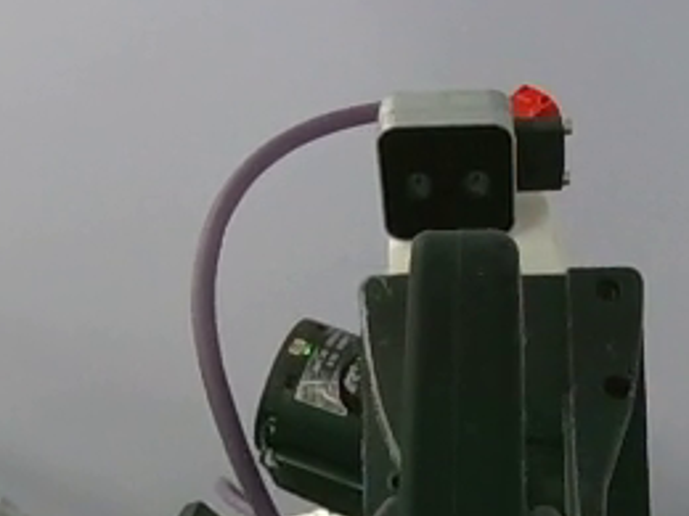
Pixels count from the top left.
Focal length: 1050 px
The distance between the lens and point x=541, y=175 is 32.6cm.
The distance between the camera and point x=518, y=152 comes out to 32.3cm.
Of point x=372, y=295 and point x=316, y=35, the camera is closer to point x=372, y=295.
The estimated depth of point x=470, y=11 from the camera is 74.7cm.
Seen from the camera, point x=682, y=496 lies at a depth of 81.4cm.
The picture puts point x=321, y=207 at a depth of 78.2cm.
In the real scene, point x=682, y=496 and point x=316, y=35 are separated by 45.7cm, point to point.
